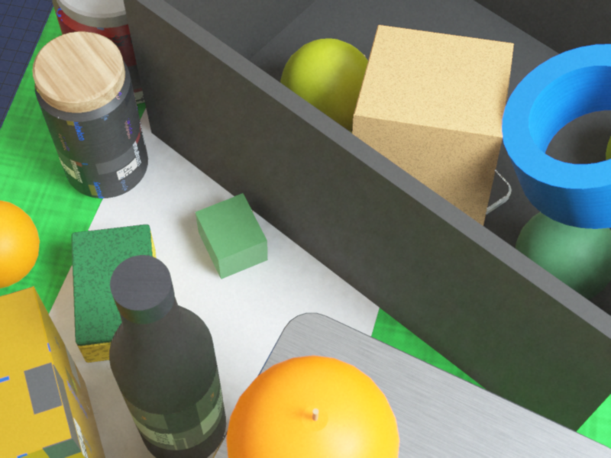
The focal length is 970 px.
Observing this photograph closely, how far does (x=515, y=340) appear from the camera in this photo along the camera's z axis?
608 mm

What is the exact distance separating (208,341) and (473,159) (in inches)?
8.62

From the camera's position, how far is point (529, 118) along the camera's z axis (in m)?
0.621

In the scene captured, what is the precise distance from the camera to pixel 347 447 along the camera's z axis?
43.3 cm

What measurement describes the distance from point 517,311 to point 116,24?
0.360m

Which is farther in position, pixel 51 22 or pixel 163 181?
pixel 51 22

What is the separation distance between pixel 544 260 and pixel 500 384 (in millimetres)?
91

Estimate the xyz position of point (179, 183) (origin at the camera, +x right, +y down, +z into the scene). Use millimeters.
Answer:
(-100, -36, 769)

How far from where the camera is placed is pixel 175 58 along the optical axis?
2.164 ft

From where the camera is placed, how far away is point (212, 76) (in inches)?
25.19

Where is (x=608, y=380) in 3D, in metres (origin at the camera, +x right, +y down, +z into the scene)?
(0.176, 0.088, 0.564)

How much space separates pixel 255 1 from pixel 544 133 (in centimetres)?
26.3

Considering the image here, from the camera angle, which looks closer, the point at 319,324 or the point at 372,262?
the point at 319,324

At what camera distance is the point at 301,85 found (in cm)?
72.7

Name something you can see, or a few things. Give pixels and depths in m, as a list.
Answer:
- ball [569,253]: 0.667 m
- block [232,236]: 0.710 m
- box [437,110]: 0.636 m
- bottle [165,363]: 0.520 m

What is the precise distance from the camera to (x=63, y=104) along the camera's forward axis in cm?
64.9

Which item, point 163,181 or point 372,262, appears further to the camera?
point 163,181

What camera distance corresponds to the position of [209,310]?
0.717 m
